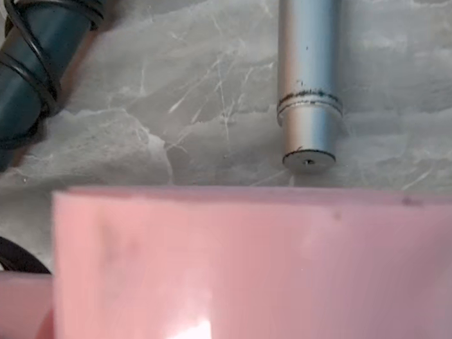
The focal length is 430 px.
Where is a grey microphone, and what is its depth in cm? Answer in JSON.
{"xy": [310, 106], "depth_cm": 19.5}
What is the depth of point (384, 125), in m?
0.212
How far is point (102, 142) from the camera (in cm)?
25.9
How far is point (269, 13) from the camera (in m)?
0.249
